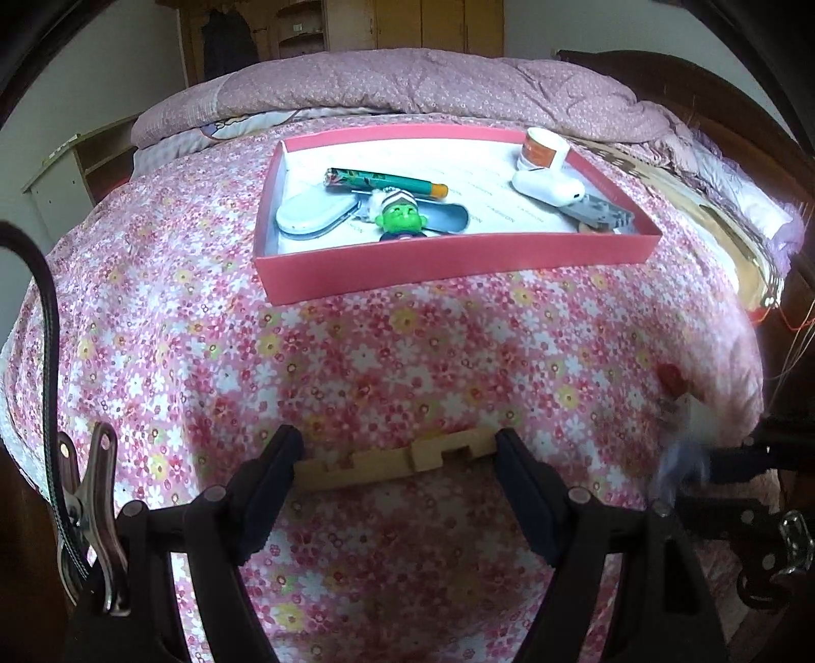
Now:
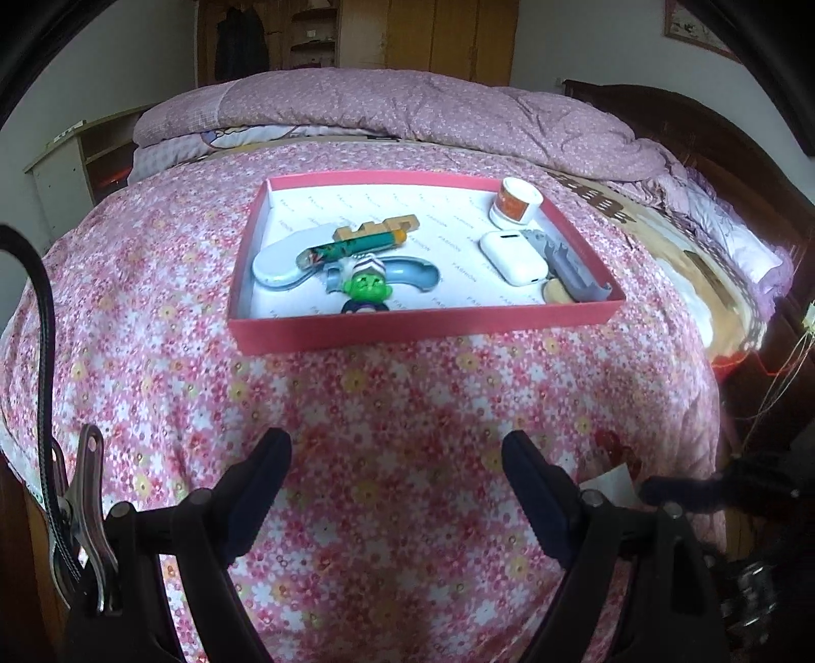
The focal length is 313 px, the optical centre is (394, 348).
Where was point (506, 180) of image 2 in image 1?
[530, 129]
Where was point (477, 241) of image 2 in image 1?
[508, 183]
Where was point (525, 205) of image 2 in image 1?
[553, 153]
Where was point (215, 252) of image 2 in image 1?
[232, 215]
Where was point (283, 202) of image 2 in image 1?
[300, 163]
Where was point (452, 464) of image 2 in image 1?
[524, 403]
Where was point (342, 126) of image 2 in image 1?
[344, 105]
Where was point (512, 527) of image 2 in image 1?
[595, 471]
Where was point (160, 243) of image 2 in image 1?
[171, 217]
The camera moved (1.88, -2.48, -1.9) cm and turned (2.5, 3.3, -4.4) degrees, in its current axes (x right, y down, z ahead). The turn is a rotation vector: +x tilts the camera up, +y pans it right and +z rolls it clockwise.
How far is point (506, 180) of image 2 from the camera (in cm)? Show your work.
In image 1: (530, 129)
Lens distortion: too large to triangulate
Estimated depth ≈ 24.6 cm
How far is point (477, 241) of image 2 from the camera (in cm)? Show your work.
In image 1: (508, 183)
Lens distortion: too large to triangulate
Estimated depth ≈ 25.5 cm
